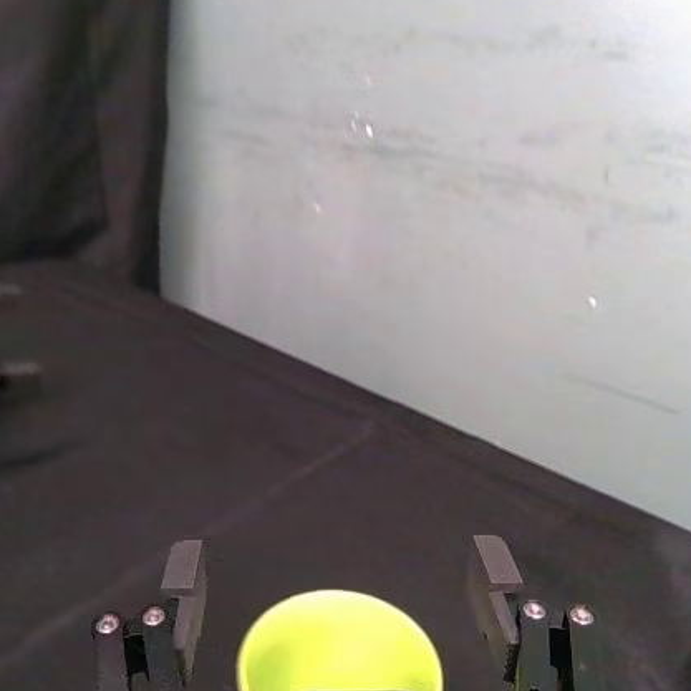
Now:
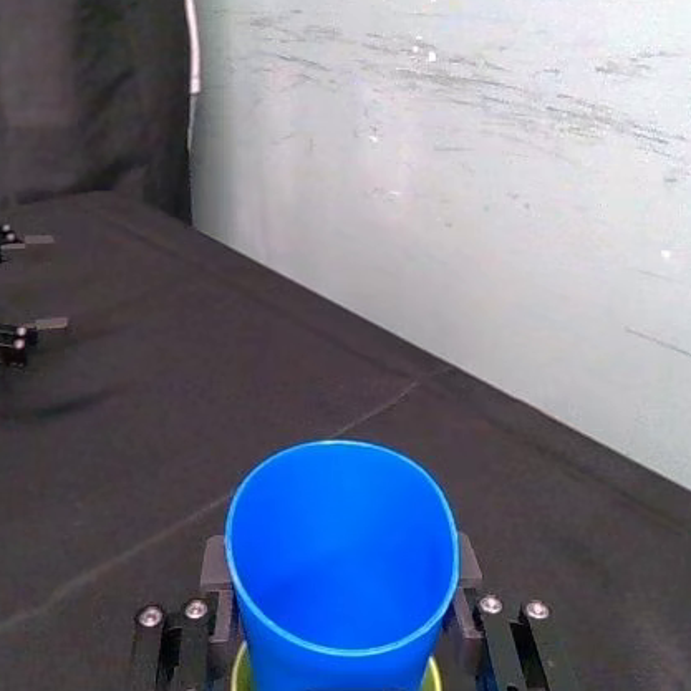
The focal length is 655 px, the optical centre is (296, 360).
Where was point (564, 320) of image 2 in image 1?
[506, 369]
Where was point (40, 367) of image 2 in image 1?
[1, 422]
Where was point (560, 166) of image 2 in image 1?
[493, 226]
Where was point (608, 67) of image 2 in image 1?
[529, 137]
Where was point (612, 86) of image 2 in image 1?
[533, 154]
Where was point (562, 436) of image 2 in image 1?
[516, 466]
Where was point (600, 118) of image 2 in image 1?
[525, 183]
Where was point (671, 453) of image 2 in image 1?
[615, 489]
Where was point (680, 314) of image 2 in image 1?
[611, 356]
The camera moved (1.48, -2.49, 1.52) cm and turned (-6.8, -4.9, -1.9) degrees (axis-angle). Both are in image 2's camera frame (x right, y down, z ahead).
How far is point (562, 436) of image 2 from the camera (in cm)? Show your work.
Match in image 1: (516, 466)
Lens distortion: small
Without the rotation = (516, 466) rotated by (6.8, 4.9, 1.9) degrees = (575, 398)
Shift in y = 398 - 436 = -38 px
Pixels from centre = 398 - 360 = 38 px
Depth = (focal length * move down - pixels from centre * move ahead) / shift = (655 * (-2.49) - 38 * 1.52) / (-38) = (-1630.95 - 57.76) / (-38) = -1688.71 / (-38) = 44.4 cm
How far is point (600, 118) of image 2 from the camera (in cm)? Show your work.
Match in image 1: (525, 183)
Lens distortion: small
Without the rotation = (525, 183) rotated by (6.8, 4.9, 1.9) degrees = (609, 98)
Shift in y = 98 - 118 = -20 px
Pixels from centre = 98 - 360 = -262 px
Depth = (focal length * move down - pixels from centre * move ahead) / shift = (655 * (-2.49) - (-262) * 1.52) / (-20) = (-1630.95 - (-398.24)) / (-20) = -1232.71 / (-20) = 61.6 cm
